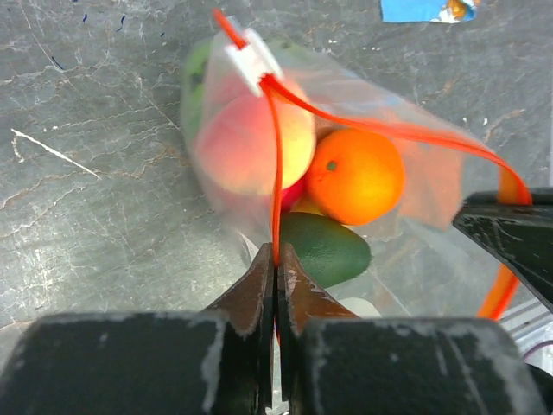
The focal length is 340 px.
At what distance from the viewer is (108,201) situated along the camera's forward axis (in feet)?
0.935

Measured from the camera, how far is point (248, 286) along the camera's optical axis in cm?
9.7

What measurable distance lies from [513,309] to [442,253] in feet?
0.756

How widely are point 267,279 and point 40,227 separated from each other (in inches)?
9.79

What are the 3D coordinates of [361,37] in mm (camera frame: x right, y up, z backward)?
(91, 193, -383)

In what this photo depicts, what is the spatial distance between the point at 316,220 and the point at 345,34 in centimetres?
24.1

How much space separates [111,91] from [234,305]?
0.263 metres

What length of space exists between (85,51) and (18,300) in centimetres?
20.5

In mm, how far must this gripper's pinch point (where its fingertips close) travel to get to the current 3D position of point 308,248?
82

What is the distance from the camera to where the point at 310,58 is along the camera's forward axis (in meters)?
0.356

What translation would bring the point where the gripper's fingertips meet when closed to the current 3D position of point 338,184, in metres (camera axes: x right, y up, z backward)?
(0.044, 0.036, -0.101)

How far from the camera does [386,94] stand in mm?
405

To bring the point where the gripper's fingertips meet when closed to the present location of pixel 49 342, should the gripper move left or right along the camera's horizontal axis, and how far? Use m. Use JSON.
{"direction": "left", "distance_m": 0.021}

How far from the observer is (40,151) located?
260mm

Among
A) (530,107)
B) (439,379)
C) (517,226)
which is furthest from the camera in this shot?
(530,107)

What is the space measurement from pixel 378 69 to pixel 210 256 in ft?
0.948

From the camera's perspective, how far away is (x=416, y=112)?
0.416 metres

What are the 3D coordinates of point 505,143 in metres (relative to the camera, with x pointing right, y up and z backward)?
(0.352, 0.099, -0.524)

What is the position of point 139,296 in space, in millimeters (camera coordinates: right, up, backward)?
(-129, -81, -304)

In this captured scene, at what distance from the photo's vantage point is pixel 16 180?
0.256 metres

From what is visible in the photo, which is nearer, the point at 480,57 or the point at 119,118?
the point at 119,118

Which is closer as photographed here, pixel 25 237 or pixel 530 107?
pixel 25 237

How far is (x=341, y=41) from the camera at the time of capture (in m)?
0.372

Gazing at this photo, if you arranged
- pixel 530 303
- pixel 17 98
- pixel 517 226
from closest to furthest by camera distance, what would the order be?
pixel 517 226
pixel 17 98
pixel 530 303

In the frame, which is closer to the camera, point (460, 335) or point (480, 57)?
point (460, 335)

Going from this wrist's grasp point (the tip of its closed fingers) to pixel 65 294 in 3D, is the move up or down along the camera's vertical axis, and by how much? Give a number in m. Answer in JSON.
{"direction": "down", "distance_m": 0.054}

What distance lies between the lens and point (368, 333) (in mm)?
34
